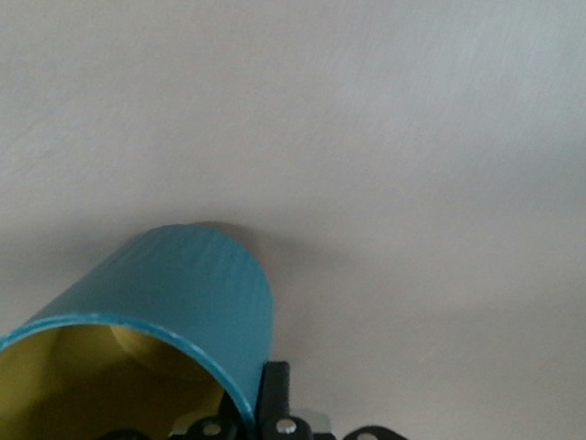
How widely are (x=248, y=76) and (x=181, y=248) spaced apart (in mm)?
80

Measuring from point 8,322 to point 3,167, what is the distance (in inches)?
2.77

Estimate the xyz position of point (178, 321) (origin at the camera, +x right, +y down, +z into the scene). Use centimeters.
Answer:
(-2.9, 2.5, 12.5)

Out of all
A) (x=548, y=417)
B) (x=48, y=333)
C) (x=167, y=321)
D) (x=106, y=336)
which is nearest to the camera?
(x=167, y=321)

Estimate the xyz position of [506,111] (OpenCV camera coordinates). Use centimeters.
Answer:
(9.0, -4.6, 20.6)

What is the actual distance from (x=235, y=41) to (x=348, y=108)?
0.056 metres

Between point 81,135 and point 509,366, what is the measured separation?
0.706 feet

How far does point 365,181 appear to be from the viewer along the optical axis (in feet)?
0.696

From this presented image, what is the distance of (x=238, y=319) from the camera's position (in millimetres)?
152

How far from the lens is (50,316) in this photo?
0.392ft

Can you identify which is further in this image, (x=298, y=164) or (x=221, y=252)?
(x=298, y=164)

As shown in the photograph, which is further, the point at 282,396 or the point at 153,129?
the point at 153,129

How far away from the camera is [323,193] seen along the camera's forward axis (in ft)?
0.700

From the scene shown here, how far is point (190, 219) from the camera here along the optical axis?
21.5 centimetres

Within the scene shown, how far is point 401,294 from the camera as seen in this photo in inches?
8.59

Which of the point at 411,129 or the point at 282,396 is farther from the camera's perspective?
the point at 411,129

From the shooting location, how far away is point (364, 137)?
0.210 meters

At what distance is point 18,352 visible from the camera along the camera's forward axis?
0.149m

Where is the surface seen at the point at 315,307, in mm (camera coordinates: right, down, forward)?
(10, 39, 220)

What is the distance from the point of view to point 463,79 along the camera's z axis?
20.5cm

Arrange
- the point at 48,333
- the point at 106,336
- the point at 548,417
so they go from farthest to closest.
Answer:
the point at 548,417, the point at 106,336, the point at 48,333

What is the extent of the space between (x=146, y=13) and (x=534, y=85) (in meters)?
0.166

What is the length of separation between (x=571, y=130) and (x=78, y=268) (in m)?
0.223
